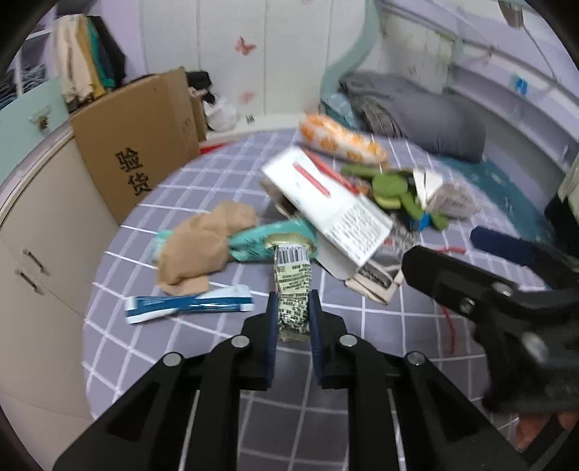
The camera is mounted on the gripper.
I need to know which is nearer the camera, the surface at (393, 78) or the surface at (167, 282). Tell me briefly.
The surface at (167, 282), by the look of it.
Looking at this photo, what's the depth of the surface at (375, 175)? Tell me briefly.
Close to 0.217 m.
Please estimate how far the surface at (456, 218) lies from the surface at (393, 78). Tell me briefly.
Estimated: 1.427 m.
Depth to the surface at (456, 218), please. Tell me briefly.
Maybe 0.226 m.
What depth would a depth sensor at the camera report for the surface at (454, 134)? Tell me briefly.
Looks like 0.863 m.
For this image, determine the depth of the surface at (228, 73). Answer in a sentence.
Its depth is about 1.032 m.
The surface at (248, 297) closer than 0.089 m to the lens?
no
